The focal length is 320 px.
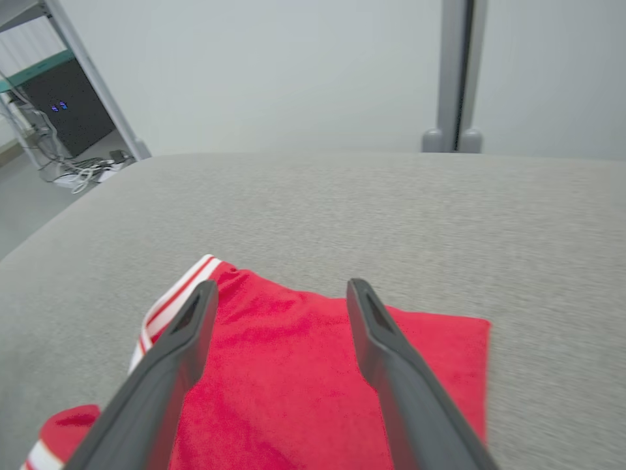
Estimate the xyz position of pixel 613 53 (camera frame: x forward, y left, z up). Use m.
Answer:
(0.534, -0.457, 0.276)

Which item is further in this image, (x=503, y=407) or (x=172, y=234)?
(x=172, y=234)

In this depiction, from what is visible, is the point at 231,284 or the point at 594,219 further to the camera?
the point at 594,219

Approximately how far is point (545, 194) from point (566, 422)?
0.671 ft

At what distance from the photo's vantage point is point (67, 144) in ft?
6.383

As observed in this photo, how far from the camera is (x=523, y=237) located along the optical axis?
269 mm

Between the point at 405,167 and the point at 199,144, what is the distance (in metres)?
0.835

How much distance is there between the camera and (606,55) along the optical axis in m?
0.539

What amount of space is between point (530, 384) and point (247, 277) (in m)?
0.190

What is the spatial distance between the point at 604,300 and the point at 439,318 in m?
0.104

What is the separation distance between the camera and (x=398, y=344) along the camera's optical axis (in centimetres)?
8.1

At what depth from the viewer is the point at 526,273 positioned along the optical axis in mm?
240

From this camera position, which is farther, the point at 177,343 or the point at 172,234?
the point at 172,234

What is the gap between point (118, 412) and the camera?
55 millimetres

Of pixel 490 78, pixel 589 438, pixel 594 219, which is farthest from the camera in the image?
pixel 490 78

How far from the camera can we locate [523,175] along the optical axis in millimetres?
334

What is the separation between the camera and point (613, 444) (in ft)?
0.516

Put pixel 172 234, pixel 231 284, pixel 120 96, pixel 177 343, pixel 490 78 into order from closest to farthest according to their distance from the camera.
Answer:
pixel 177 343 → pixel 231 284 → pixel 172 234 → pixel 490 78 → pixel 120 96

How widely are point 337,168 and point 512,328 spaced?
268 mm

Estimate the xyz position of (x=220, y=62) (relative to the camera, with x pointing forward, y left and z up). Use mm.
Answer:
(811, 232, 428)

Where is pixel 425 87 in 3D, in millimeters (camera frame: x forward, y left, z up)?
(676, -217, 286)

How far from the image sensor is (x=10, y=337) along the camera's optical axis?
1.008ft

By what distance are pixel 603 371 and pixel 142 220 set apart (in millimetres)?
470
